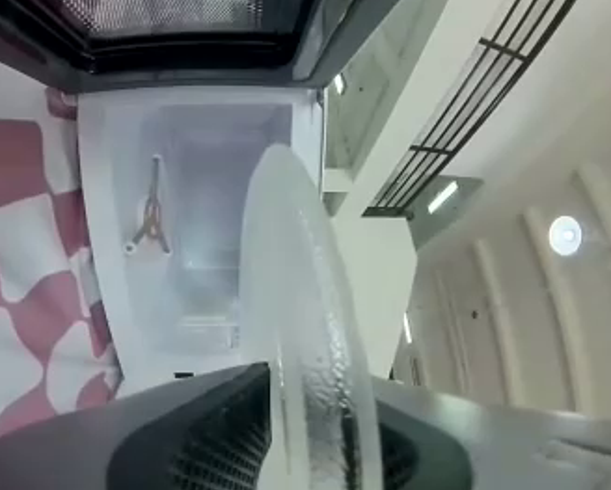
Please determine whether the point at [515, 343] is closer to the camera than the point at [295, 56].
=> no
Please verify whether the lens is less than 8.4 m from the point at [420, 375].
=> yes
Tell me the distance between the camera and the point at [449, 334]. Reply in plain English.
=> In this image, the depth of the point at [449, 334] is roughly 4.56 m.
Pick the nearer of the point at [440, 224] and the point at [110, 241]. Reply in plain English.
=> Comparing how far the point at [440, 224] and the point at [110, 241] are from the camera, the nearer is the point at [110, 241].
